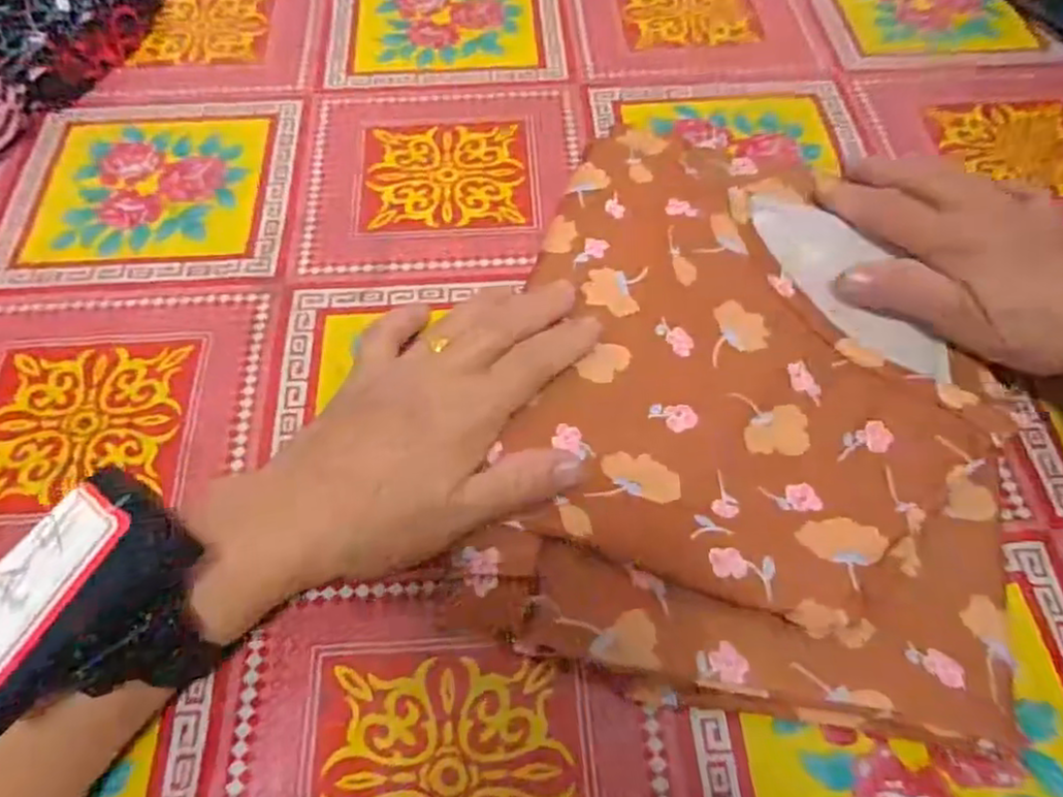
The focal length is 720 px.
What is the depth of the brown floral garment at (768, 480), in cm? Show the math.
Edges: (702, 150), (702, 705)
Real size ~ 24.1 cm
Apparent size = 705 - 150 = 555 px
Distance from the camera = focal length * real size / apparent size = 720 * 24.1 / 555 = 31.3 cm
